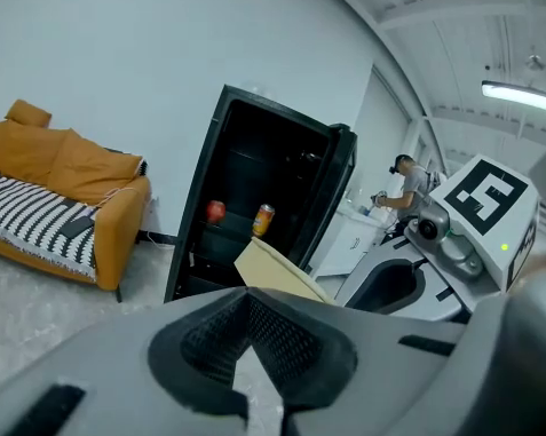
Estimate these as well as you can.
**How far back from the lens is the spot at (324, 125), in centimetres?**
46.3 cm

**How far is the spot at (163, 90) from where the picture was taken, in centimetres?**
74.7 cm

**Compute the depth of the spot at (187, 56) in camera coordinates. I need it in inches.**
28.0 in

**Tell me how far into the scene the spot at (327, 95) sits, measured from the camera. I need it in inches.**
50.6 in

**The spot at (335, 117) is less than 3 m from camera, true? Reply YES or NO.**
YES

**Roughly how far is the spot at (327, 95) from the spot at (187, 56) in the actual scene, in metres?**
1.150 m

